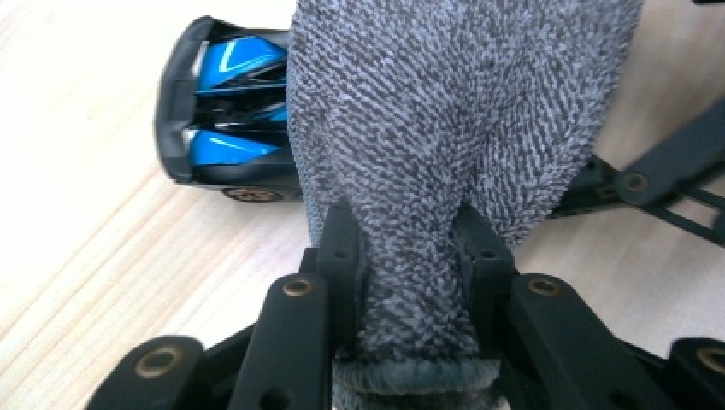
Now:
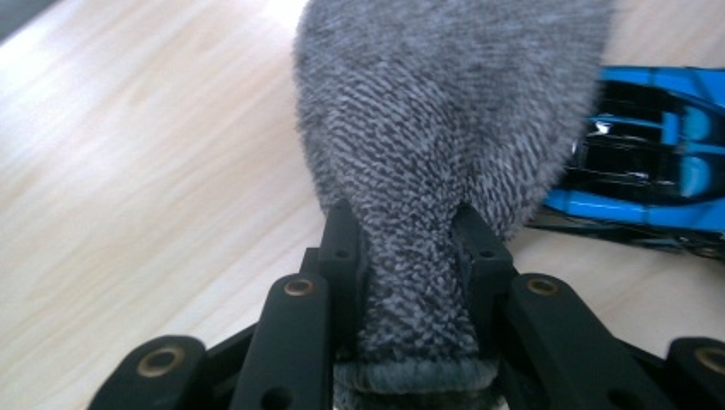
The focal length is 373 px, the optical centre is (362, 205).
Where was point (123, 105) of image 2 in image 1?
out of view
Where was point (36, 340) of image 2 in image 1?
out of view
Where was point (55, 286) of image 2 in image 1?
out of view
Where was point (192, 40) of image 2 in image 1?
out of view
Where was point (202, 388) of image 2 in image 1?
on the gripper
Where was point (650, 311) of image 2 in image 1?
hidden
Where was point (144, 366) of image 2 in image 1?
on the gripper
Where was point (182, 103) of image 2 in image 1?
out of view
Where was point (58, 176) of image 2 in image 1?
out of view
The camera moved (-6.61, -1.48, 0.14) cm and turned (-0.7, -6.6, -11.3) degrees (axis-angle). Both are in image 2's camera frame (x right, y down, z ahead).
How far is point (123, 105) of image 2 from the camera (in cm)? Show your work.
Match in image 1: out of view, so can't triangulate
Depth ~ 21.2 cm
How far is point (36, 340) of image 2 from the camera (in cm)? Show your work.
Match in image 1: out of view, so can't triangulate
Depth ~ 17.9 cm
